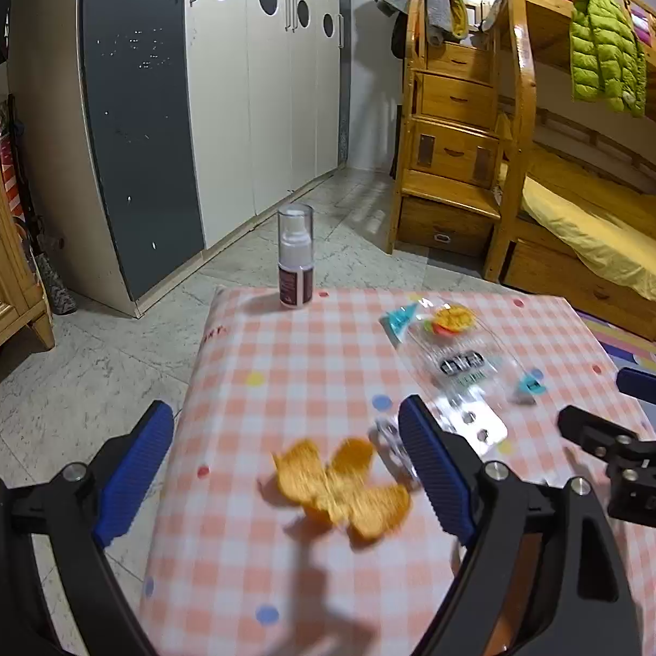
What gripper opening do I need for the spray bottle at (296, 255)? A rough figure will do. Maybe 32 mm.
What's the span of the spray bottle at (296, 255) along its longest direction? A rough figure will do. Somewhere around 97 mm.
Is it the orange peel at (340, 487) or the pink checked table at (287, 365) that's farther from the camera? Looks like the pink checked table.
